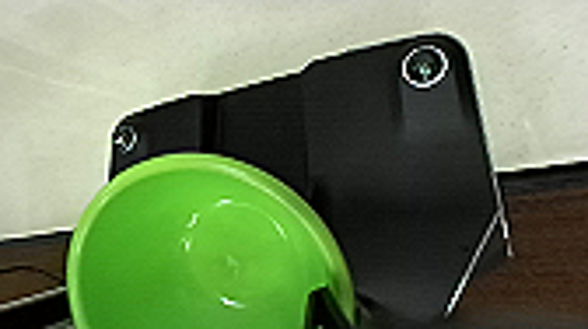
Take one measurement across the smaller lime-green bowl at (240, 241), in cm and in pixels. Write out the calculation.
True span ~ 12.5 cm
Endpoints: (71, 241), (334, 241)
Apparent span = 334 - 71 = 263 px
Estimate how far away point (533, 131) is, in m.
0.580
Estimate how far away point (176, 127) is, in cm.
58.6
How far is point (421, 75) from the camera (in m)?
0.409
